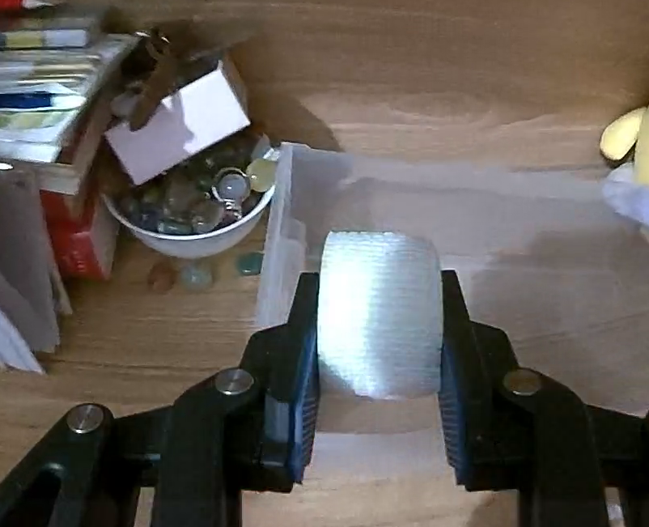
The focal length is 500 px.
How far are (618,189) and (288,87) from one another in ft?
0.801

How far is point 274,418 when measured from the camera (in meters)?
0.078

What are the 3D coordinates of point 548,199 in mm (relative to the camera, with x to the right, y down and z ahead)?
(142, -37, 292)

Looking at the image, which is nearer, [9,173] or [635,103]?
[9,173]

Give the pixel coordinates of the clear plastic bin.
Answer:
[273,239]

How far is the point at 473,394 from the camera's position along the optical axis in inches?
3.06

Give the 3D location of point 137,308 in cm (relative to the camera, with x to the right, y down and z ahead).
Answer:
(-11.1, 3.0, 28.4)

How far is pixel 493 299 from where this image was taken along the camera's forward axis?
1.011 feet

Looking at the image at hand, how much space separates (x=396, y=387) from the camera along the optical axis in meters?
0.099

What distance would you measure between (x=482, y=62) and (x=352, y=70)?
9.3cm

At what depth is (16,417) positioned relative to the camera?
22.8cm

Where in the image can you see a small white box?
(179, 121)

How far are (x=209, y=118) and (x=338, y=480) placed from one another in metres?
0.192

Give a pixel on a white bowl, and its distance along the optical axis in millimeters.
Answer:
(191, 227), 256 millimeters

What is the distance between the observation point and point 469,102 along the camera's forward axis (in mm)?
339

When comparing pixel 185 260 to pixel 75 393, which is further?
pixel 185 260

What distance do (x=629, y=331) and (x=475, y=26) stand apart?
0.237m

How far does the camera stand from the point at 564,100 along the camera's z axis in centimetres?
34.6

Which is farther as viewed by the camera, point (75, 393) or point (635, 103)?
point (635, 103)

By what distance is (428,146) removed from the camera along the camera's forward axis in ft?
1.198
